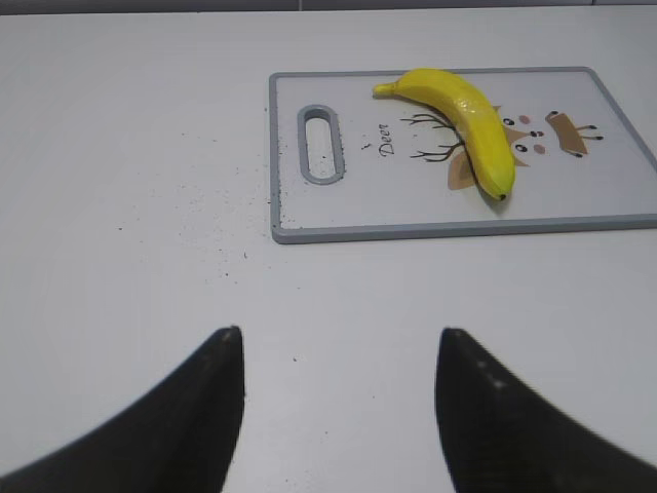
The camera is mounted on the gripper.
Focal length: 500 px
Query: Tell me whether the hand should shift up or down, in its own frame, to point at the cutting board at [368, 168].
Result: Down.
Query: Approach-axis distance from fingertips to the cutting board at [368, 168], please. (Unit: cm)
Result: 35.2 cm.
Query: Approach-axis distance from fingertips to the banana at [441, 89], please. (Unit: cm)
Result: 40.5 cm.
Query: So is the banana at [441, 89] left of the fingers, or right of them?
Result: Right.
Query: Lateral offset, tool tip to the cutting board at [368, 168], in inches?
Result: 1.2 in to the right.
